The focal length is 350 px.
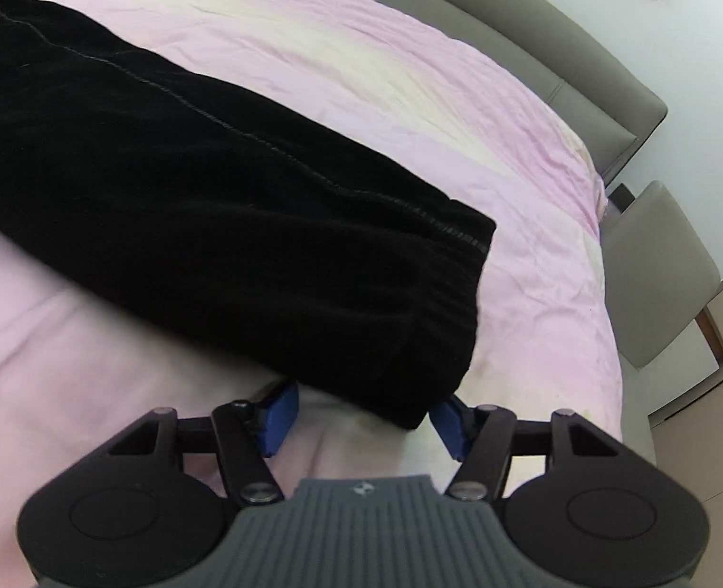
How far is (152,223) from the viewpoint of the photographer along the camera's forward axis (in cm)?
12.7

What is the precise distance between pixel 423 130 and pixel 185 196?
329 mm

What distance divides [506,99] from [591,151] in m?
0.472

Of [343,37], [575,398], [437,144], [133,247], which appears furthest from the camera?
[343,37]

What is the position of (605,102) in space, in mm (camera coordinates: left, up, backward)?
(-775, 620, -803)

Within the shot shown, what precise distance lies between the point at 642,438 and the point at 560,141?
77.1cm

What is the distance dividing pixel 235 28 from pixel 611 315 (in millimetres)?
1044

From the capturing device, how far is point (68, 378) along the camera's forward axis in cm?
9.6

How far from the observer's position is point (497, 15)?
2.589 feet

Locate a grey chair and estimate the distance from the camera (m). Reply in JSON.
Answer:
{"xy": [663, 274], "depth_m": 0.691}

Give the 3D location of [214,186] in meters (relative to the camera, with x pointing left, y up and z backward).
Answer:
(0.073, 0.054, -0.159)

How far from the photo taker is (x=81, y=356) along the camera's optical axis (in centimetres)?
10.3

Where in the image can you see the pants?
[284, 250]

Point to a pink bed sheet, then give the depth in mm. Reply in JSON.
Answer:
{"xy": [369, 80], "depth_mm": 422}

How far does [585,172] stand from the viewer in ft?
2.363

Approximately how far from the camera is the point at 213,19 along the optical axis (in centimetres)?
36.9

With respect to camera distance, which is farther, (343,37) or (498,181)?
(343,37)

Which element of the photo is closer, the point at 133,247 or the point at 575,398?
the point at 133,247

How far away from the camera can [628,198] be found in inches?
39.15

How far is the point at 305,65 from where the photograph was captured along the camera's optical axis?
0.364 metres
